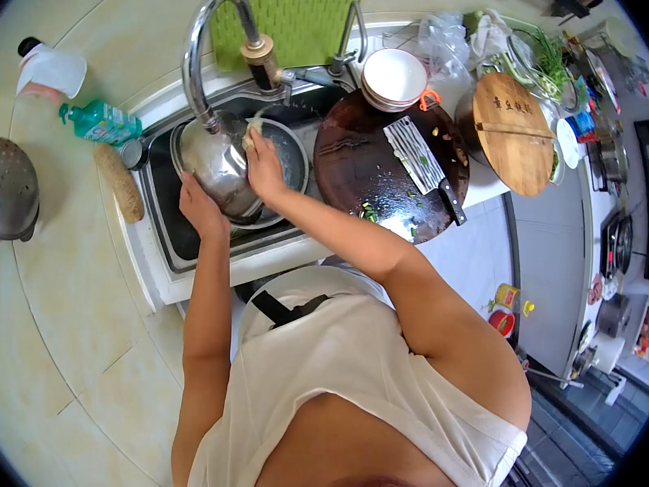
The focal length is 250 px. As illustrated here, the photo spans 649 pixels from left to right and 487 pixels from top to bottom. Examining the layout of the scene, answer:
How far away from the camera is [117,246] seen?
1.499ft

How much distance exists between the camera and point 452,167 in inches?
20.90

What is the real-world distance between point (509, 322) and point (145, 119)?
2.265 meters

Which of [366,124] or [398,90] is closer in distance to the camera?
[398,90]

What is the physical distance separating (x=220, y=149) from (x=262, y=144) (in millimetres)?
75

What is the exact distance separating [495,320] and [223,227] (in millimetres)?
1876

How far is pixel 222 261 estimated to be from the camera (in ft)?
1.292

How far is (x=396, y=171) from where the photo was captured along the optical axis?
526 mm

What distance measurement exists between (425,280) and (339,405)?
7.31 inches

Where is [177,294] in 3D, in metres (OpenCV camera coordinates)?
(-0.397, 0.143, 0.584)

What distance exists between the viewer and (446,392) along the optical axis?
0.540 feet

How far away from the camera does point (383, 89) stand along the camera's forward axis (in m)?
0.399

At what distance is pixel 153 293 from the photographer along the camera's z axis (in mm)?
552

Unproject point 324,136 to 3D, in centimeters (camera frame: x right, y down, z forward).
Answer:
(0.2, -23.3, 51.1)

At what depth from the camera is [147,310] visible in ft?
1.680

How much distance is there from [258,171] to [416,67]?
0.366 metres

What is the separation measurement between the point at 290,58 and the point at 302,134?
10.66 inches

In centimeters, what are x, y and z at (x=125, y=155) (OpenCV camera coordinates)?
(-51.2, -22.2, 46.2)

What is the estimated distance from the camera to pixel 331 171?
0.525 metres
